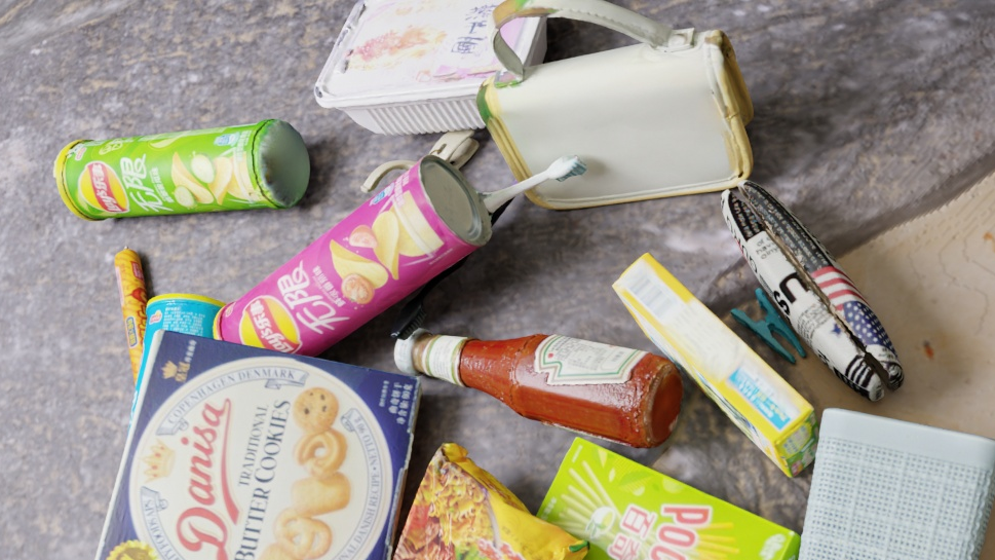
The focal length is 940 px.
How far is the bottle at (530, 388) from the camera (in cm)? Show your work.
Edge pixels: (401, 337), (679, 410)
Actual span parallel to the image plane ~ 19.1 cm
Span in the image = sqrt((679 - 401)**2 + (410 - 337)**2) = 287 px
Distance from the camera = focal length * actual span / span in the image = 940 * 19.1 / 287 = 62.6 cm
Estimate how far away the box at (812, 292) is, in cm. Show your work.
Edge pixels: (725, 190), (894, 390)
Actual span parallel to the image plane ~ 16.0 cm
Span in the image = sqrt((894 - 725)**2 + (390 - 190)**2) = 262 px
Distance from the camera = focal length * actual span / span in the image = 940 * 16.0 / 262 = 57.4 cm
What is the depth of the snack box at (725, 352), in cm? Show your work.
Edge pixels: (625, 269), (814, 455)
Actual span parallel to the image plane ~ 15.8 cm
Span in the image = sqrt((814 - 625)**2 + (455 - 269)**2) = 265 px
Distance from the camera = focal length * actual span / span in the image = 940 * 15.8 / 265 = 56.0 cm
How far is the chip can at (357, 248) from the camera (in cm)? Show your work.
Edge pixels: (235, 343), (461, 173)
Actual span parallel to the image plane ~ 19.8 cm
Span in the image = sqrt((461 - 235)**2 + (343 - 173)**2) = 283 px
Distance from the camera = focal length * actual span / span in the image = 940 * 19.8 / 283 = 65.8 cm
